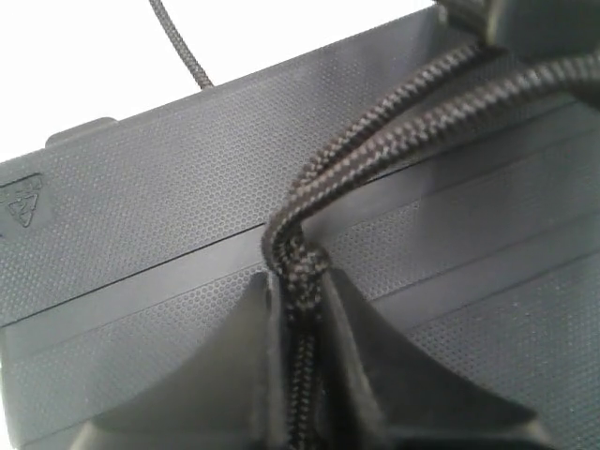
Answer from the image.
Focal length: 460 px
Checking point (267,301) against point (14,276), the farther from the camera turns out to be point (14,276).
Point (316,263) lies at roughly 12.7 centimetres from the camera.
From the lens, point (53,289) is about 13.2 centimetres away.
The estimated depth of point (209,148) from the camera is 14.2 centimetres.
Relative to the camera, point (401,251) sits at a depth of 12.9 centimetres.
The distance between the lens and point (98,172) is 14.2 centimetres.
